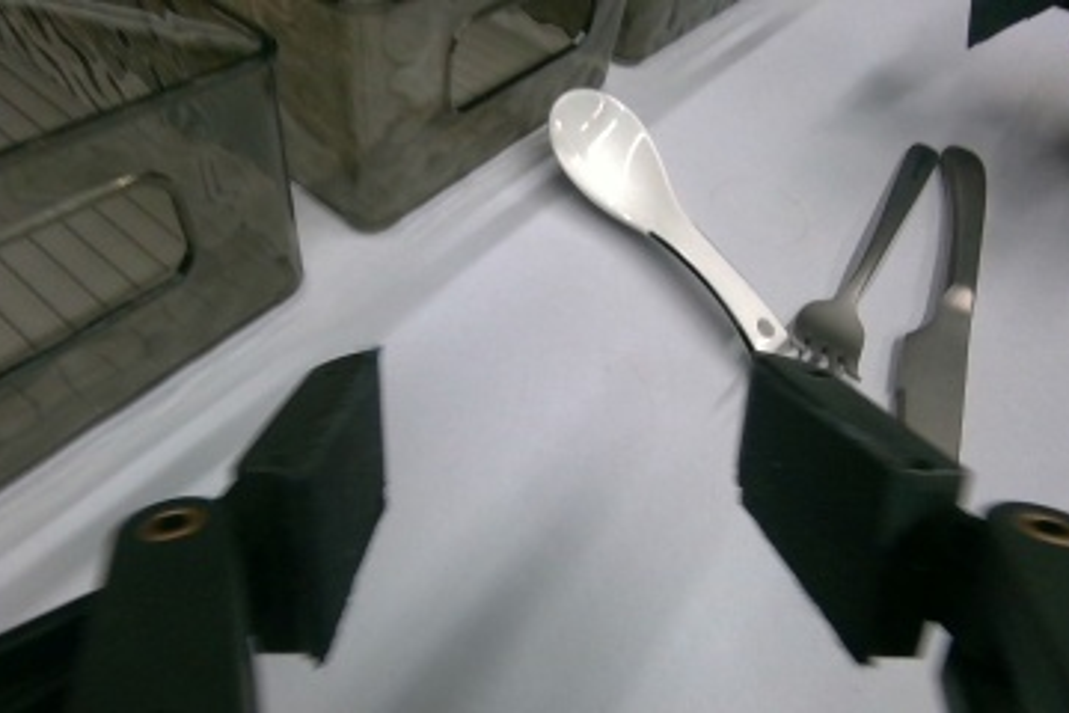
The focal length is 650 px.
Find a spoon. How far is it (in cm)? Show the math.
Position in the image: (601, 141)
Endpoints: (557, 101), (786, 330)
Apparent size = √((786 − 557)² + (330 − 101)²) = 324 px
Actual size ≈ 11.9 cm
Distance = focal length × actual size / apparent size = 650 × 11.9 / 324 = 23.9 cm
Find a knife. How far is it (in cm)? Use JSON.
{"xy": [933, 349], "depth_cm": 21.7}
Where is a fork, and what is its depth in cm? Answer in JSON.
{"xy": [829, 334], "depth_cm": 21.7}
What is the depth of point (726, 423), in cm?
19.5
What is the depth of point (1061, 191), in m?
0.291
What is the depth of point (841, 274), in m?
0.240
